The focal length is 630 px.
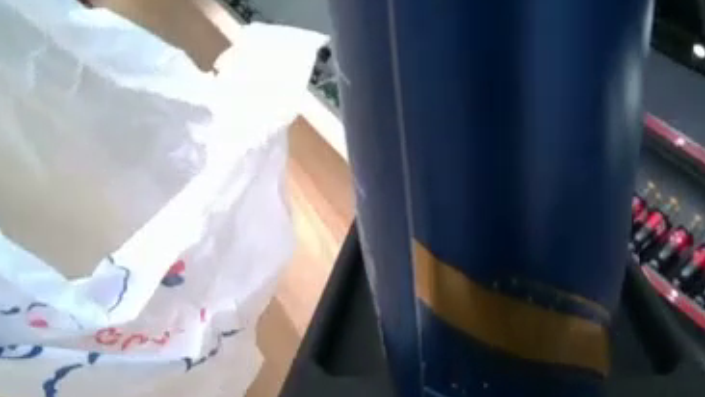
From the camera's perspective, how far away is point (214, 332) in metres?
0.291

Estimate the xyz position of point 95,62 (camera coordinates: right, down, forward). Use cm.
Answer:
(-16.2, -8.6, 42.3)

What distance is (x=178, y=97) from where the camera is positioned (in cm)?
43.4

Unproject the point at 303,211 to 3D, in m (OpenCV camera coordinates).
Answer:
(-0.046, 0.013, 0.622)

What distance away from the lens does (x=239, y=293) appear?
12.36 inches

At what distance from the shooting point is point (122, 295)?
0.861 feet

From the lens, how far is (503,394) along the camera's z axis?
63mm

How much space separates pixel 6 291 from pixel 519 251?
21.6cm

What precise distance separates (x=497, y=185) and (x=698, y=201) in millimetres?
1897

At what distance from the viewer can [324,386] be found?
0.256ft

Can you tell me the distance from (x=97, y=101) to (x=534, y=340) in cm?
42.0

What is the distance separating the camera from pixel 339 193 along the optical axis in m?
0.606

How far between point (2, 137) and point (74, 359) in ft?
0.720

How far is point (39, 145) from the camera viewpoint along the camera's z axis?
1.365 ft

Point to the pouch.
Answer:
[490, 155]
